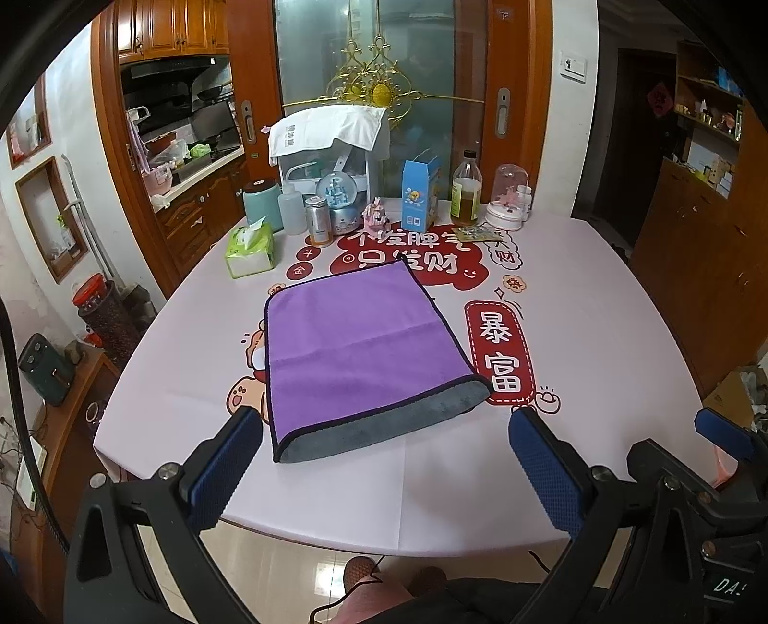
> To end up at the green tissue pack, should the blue carton located at (420, 172) be nudged left or right?
Left
> To bring the green tissue pack to the purple towel located at (366, 365), should the robot move it toward the left or the right side of the image?
Right
> Compared with the teal canister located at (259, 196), is the blue carton located at (420, 172) further right or left in the photo?
Right
> Judging by depth from the camera, is the teal canister farther or closer than the purple towel located at (366, 365)?
Farther
